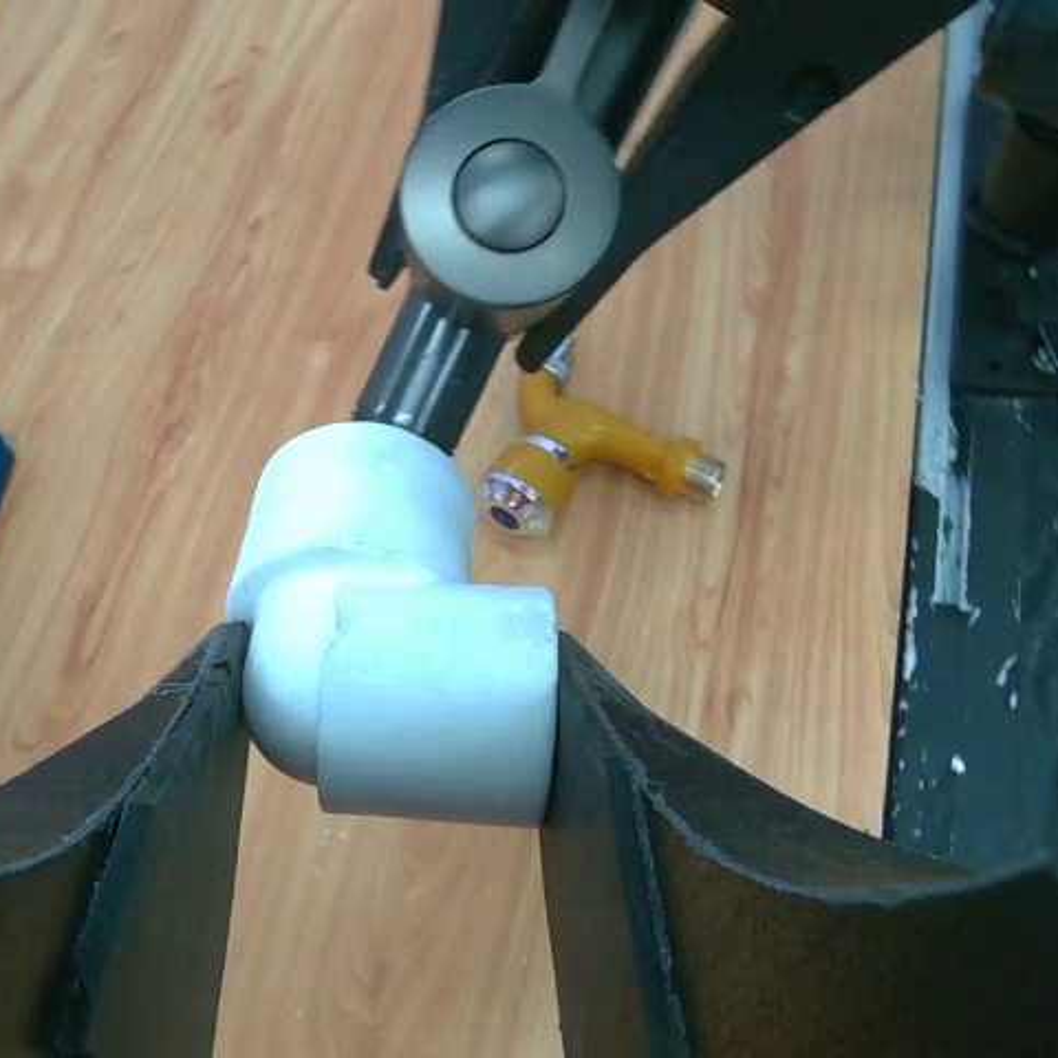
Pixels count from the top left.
I need the width of the white elbow fitting at (402, 662). [inches] A rough figure will do. Answer in a sentence.
It measures about 2 inches.
please estimate depth for the yellow valve at (583, 435)
[inches] A rough figure will do. Tell me briefly.
Approximately 17 inches.
